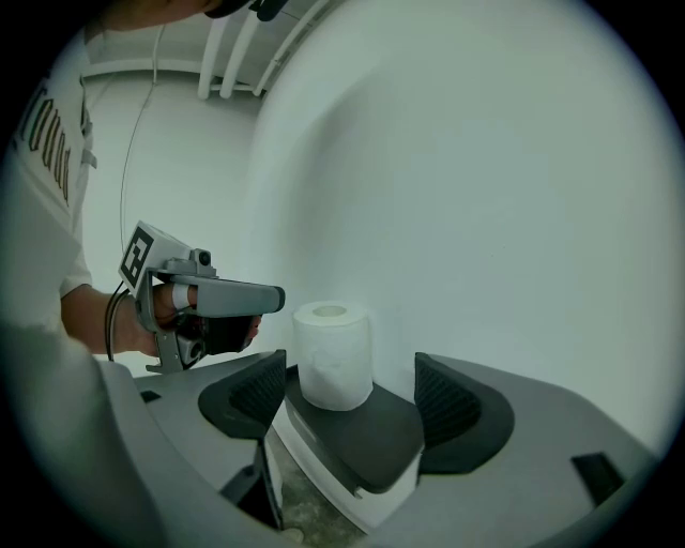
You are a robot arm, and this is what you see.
How far back from the lens is point (439, 278)? Answer: Approximately 5.6 in
Depth check: which is nearer the camera, point (293, 259) or point (292, 391)? Answer: Point (292, 391)
Please tell me whether point (259, 279) or point (379, 259) is farther from the camera. Answer: Point (259, 279)
Which has the lower depth value, point (383, 376) or point (346, 290)? Answer: Point (383, 376)
